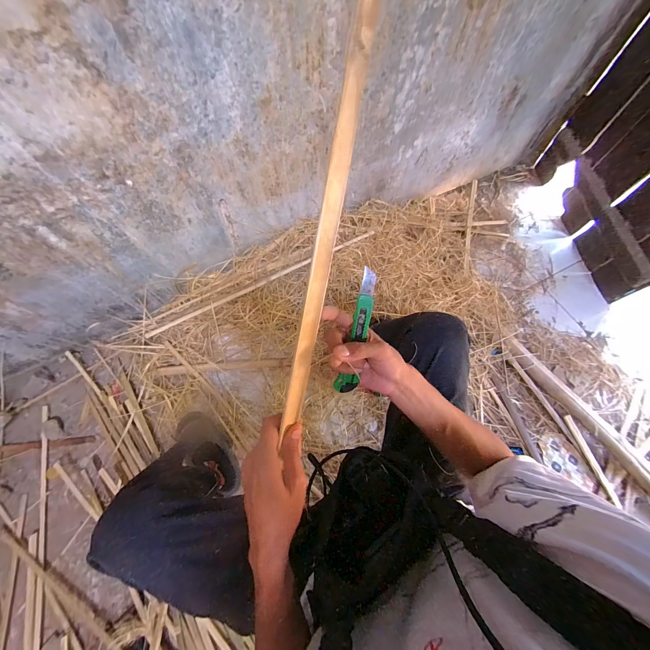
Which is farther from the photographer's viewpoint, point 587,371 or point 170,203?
point 587,371

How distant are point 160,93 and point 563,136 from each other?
5.396ft

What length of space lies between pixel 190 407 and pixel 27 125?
0.800 m

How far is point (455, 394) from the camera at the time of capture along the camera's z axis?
1.590 feet

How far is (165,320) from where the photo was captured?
1.027 metres

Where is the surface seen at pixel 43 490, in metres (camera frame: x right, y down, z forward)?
(-0.876, 0.515, 0.848)

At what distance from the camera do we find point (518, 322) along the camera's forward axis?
1095mm

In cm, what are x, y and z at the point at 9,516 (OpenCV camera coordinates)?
(-95.2, 57.9, 82.3)

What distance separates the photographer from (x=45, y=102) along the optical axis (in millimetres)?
489

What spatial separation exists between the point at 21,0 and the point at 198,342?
828 millimetres

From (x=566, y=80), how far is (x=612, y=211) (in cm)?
55.5

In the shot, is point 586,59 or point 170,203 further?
point 586,59

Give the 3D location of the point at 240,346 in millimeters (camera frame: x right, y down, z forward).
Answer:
(-322, 82, 1044)

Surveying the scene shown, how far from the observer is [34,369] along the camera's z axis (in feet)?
3.184

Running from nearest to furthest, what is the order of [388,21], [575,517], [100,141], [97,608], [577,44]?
[575,517] < [100,141] < [388,21] < [97,608] < [577,44]

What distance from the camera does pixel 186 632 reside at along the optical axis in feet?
2.333

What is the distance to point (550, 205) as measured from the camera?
50.59 inches

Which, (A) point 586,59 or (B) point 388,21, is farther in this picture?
(A) point 586,59

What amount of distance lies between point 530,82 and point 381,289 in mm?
939

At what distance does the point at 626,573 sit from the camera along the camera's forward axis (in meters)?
0.192

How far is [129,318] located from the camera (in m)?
1.016

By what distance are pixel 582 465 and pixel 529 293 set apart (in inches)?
24.76

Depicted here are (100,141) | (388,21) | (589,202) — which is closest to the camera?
(100,141)
